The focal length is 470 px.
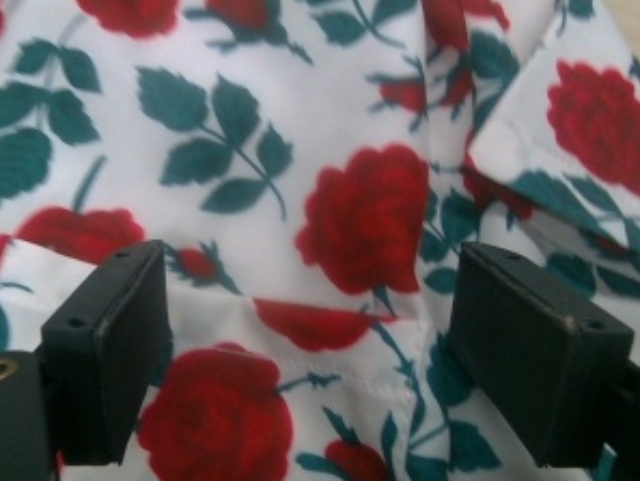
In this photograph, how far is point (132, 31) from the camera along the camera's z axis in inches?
5.03

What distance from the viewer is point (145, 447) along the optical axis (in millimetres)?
81

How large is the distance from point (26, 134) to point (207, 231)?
0.062 meters

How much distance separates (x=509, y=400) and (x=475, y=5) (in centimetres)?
11.6

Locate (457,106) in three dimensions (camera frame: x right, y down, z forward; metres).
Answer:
(0.038, -0.038, 0.136)

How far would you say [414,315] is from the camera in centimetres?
9.4

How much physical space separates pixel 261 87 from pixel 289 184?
0.129 feet

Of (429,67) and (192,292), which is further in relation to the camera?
(429,67)

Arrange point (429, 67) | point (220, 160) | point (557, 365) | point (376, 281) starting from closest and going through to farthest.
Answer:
point (557, 365)
point (376, 281)
point (220, 160)
point (429, 67)

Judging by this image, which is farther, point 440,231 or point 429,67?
point 429,67

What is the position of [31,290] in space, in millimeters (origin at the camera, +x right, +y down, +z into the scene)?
(-55, 10, 84)

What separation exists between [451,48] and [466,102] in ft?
0.057

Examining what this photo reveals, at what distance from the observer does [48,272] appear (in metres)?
0.087

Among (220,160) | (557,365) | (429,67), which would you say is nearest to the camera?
(557,365)

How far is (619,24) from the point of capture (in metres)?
0.163

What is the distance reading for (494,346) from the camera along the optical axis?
84 mm

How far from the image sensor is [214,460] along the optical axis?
0.098m

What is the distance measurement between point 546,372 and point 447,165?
0.052m

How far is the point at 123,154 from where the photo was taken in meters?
0.118

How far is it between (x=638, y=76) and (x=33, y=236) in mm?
169

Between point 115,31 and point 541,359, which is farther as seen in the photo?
point 115,31

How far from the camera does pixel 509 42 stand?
0.467 feet

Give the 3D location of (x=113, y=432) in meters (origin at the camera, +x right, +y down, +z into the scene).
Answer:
(-0.030, 0.028, 0.065)
